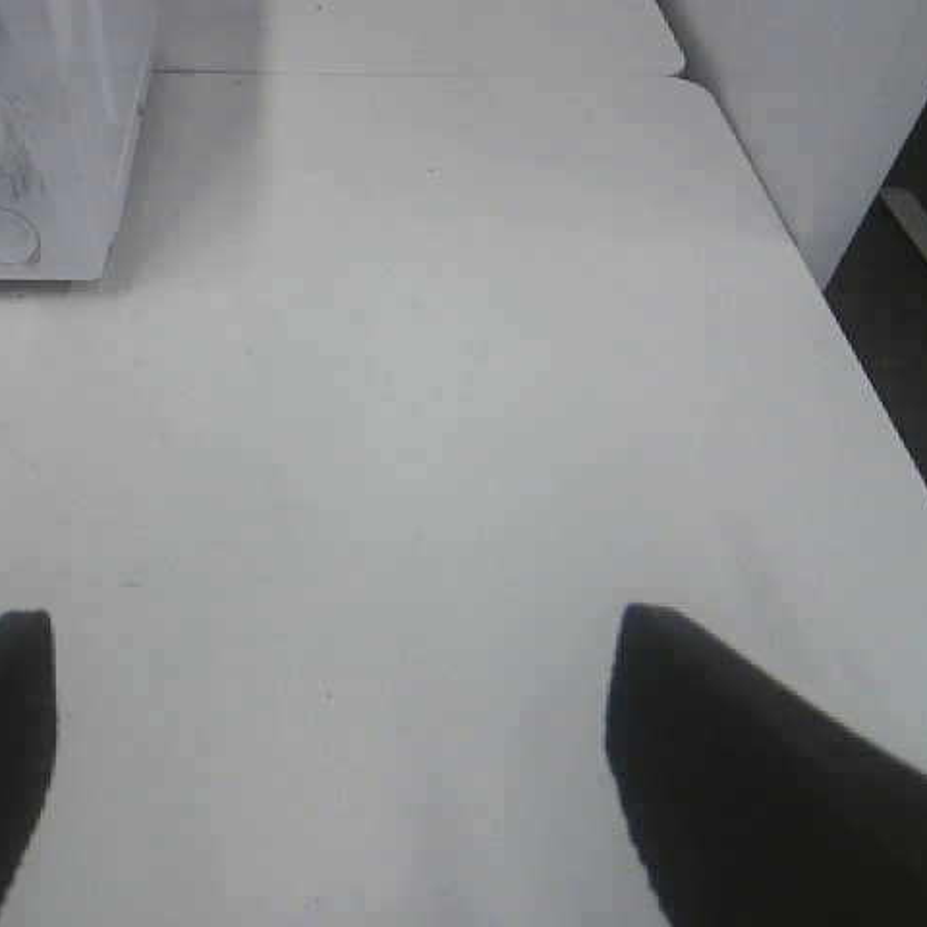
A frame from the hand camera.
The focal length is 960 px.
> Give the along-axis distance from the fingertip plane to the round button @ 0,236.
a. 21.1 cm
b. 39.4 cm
b
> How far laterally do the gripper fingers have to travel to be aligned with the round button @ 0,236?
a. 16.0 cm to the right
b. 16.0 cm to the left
b
